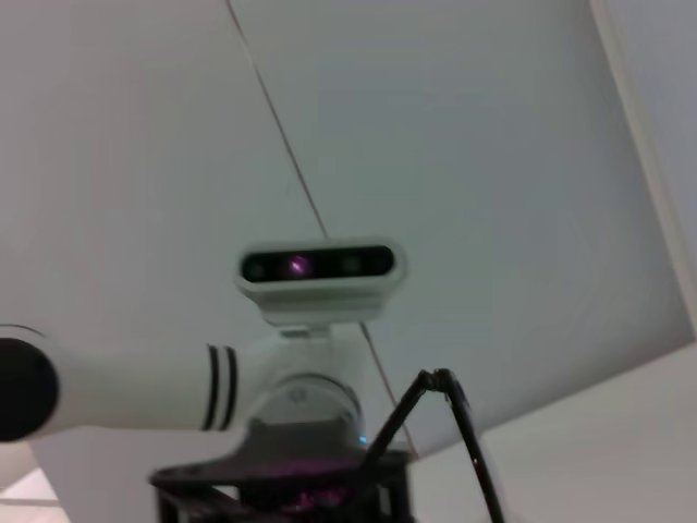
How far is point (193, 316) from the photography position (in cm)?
71.8

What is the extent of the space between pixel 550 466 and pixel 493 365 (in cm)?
13.9

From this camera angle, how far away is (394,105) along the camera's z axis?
687 mm

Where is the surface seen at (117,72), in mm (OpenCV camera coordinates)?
(-231, -185, 644)

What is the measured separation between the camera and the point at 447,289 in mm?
748

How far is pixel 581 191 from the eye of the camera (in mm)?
743

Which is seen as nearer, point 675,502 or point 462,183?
point 675,502

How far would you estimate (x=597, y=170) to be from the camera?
740 mm

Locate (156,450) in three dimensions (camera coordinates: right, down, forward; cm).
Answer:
(-22.6, 21.1, 75.3)

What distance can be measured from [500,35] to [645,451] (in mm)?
440

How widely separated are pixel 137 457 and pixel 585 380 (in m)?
0.534

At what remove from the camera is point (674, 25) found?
641 mm

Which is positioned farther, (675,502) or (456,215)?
(456,215)

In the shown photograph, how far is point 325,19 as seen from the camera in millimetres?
657

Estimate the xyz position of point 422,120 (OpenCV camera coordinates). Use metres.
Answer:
(0.070, -0.152, 0.695)

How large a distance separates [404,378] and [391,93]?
32.3 cm

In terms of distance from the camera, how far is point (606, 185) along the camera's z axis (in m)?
0.746

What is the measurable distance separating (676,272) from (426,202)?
12.62 inches

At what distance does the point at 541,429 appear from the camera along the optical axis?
0.754 m

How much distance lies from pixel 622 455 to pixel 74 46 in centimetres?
66.0

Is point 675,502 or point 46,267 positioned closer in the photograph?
point 675,502
